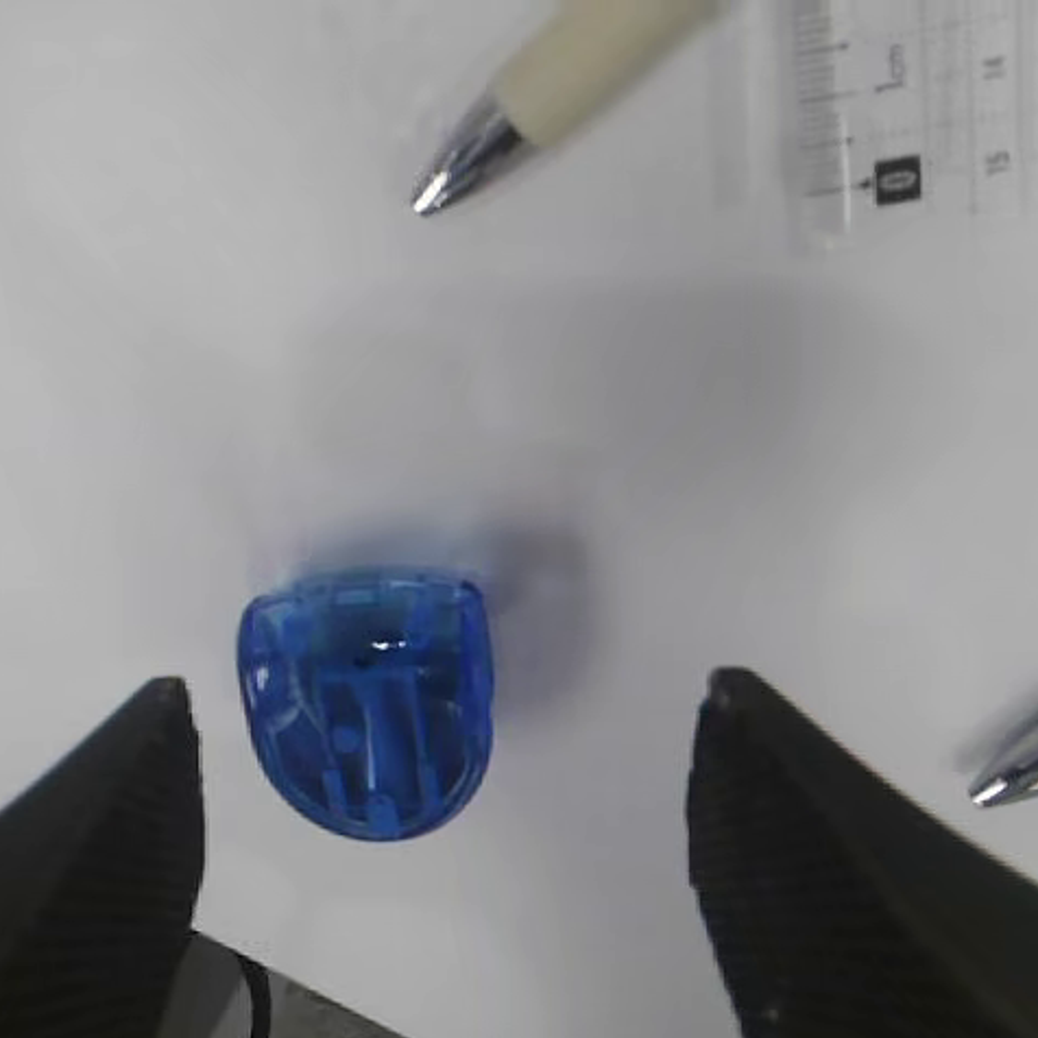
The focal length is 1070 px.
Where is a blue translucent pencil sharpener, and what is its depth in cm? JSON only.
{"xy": [367, 683], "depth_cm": 15.8}
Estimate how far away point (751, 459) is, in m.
0.16
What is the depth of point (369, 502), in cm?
16.3
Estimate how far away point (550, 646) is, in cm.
17.1
